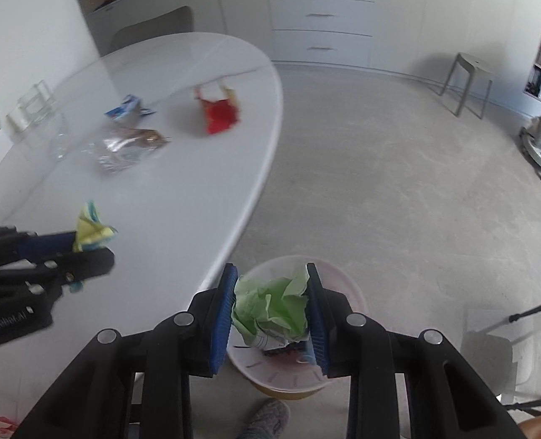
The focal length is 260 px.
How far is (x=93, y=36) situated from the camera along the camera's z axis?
5.840 feet

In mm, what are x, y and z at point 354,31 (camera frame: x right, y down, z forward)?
(648, -1417, 1504)

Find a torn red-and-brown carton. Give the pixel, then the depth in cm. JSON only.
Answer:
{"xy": [218, 111], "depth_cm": 32.4}

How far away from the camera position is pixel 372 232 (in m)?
1.044

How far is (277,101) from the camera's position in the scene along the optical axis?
0.373m

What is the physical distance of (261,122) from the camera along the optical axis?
345 mm

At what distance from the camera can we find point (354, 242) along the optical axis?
3.379 feet

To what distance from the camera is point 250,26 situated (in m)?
1.650

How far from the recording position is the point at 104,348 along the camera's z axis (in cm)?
5.7

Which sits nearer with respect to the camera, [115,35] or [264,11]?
[115,35]

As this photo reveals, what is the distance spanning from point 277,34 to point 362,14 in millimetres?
703

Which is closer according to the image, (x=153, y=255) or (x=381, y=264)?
(x=153, y=255)

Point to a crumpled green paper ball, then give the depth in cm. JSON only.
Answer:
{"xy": [274, 303], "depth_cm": 10.4}

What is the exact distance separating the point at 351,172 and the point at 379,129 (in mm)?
420

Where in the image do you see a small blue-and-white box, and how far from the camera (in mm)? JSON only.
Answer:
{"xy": [127, 108], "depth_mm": 361}

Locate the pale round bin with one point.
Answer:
(347,287)

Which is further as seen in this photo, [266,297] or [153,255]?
[153,255]

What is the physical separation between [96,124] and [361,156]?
3.968ft

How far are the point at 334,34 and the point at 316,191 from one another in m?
1.380

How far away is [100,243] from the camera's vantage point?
0.135 meters

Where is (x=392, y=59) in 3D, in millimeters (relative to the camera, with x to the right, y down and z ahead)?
(983, -1265, 1595)

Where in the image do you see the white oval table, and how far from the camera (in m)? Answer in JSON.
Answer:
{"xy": [169, 191], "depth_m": 0.296}
